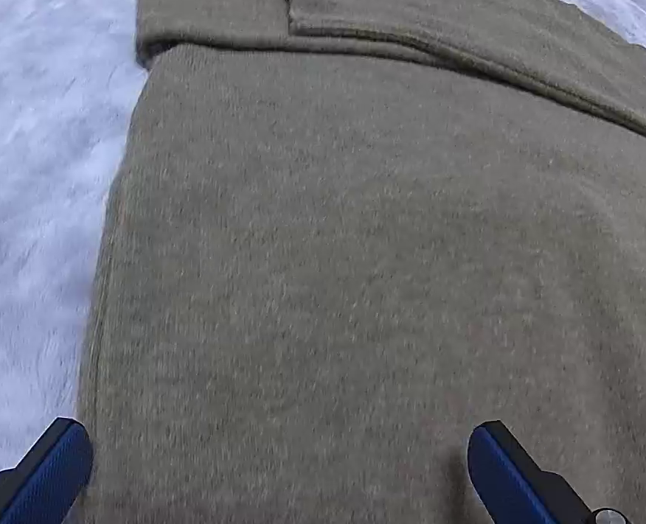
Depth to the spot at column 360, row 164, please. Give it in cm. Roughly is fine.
Roughly 18 centimeters.
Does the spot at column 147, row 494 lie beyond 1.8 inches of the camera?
Yes
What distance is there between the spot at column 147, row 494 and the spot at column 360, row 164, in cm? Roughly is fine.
Around 14 centimeters, point to point.
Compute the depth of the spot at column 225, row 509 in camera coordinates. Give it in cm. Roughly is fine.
10 centimeters from the camera.
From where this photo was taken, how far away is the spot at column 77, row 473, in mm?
That's 89 millimeters.
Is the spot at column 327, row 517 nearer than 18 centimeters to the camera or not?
Yes
